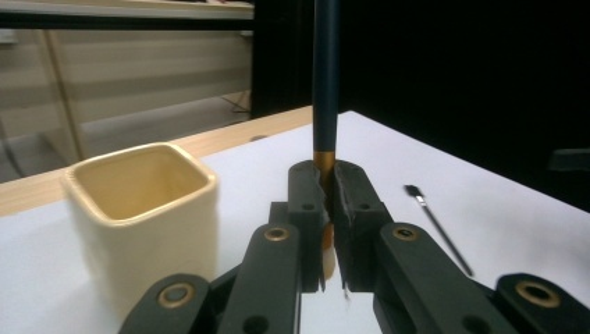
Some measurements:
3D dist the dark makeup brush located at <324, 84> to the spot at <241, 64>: 75 inches
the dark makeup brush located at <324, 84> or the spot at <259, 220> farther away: The spot at <259, 220>
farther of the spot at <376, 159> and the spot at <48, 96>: The spot at <48, 96>
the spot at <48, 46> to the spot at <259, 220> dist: 49 inches
